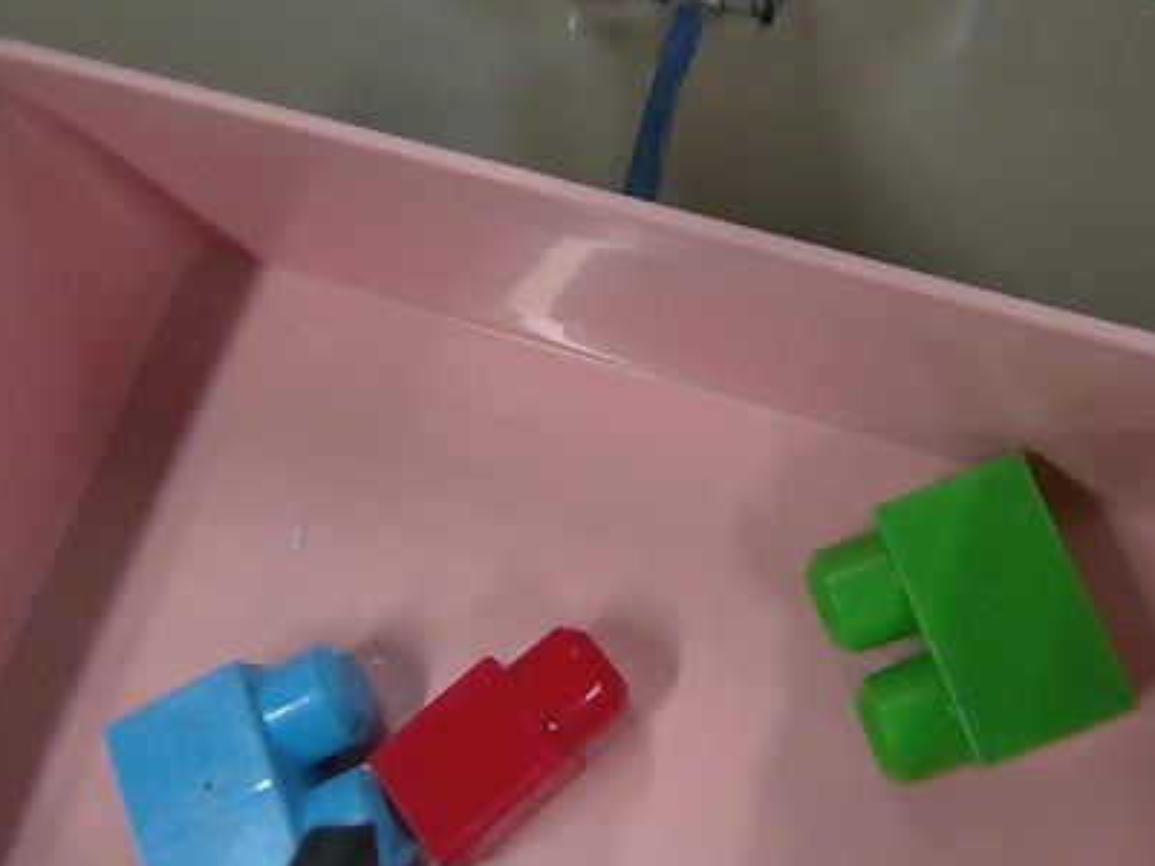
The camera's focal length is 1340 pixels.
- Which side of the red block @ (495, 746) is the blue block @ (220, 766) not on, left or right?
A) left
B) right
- B)
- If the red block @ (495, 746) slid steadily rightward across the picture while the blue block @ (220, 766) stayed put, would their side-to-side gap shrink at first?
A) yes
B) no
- B)
